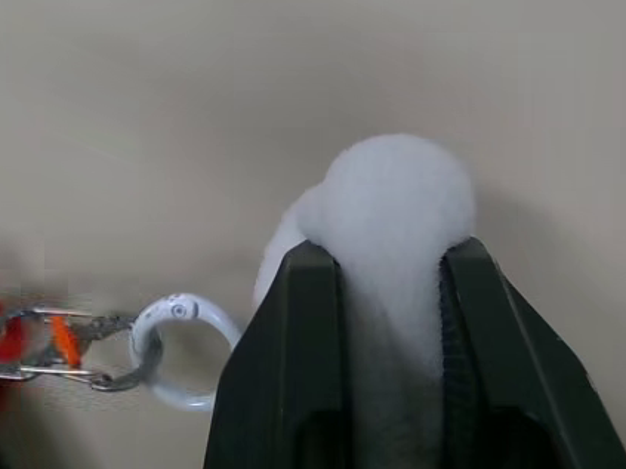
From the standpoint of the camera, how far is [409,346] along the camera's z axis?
0.247 ft

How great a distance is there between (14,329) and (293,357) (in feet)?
0.313

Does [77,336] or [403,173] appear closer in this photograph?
[403,173]

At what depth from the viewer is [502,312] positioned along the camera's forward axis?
6.8 cm

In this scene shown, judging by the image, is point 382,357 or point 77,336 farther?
point 77,336

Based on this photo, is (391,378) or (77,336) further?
(77,336)

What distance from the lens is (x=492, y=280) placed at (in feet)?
0.240

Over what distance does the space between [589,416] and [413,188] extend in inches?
1.38

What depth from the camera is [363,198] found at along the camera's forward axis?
0.263 ft

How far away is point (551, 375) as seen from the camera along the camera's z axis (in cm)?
6.4

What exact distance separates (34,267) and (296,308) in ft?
0.310

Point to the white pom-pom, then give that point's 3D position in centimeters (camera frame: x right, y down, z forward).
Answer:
(389, 213), at (1.0, -0.3, 7.8)

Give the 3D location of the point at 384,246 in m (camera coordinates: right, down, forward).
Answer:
(0.009, 0.001, 0.077)

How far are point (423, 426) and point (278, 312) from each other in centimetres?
2.3

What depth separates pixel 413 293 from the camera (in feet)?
0.252

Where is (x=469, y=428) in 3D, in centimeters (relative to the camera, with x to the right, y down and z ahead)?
(1.7, 2.1, 6.4)

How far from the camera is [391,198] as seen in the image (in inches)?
3.13

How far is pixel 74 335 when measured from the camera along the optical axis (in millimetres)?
130
